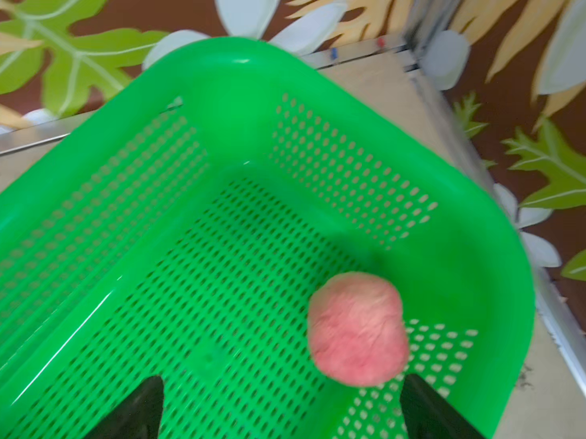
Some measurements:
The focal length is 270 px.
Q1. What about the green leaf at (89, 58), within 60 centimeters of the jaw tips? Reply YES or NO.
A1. YES

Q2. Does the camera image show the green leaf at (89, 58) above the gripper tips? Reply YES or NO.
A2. YES

